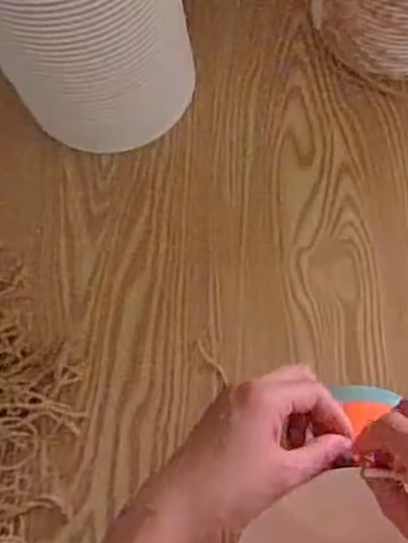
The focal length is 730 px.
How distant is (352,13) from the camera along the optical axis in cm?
61.3

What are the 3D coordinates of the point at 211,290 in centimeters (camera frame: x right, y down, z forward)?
(0.8, 1.6, 65.1)

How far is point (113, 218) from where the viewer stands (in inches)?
26.88

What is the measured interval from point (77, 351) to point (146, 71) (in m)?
0.250

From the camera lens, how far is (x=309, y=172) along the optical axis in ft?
2.218

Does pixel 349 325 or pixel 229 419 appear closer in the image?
pixel 229 419

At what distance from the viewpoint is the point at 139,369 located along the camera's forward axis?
25.05 inches

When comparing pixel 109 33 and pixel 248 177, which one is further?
pixel 248 177

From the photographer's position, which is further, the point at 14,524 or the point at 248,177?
the point at 248,177

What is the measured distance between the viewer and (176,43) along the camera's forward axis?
0.638m

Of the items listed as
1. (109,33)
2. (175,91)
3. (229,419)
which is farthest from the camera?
(175,91)

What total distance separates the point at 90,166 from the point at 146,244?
9.6cm

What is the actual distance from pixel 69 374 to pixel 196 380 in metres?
0.106

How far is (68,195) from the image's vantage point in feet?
2.262

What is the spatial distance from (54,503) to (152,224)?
0.244 metres

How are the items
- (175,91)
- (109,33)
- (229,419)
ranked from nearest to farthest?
(229,419)
(109,33)
(175,91)

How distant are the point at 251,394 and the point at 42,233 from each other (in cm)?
33.0

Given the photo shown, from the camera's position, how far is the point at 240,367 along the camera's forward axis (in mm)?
627

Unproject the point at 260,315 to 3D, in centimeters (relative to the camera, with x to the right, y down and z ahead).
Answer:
(5.0, 3.8, 64.1)

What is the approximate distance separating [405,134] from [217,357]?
281mm

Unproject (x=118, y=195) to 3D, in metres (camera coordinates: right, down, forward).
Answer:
(-0.079, -0.072, 0.689)

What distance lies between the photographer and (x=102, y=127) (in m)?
0.675

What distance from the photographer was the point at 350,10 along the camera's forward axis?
612mm
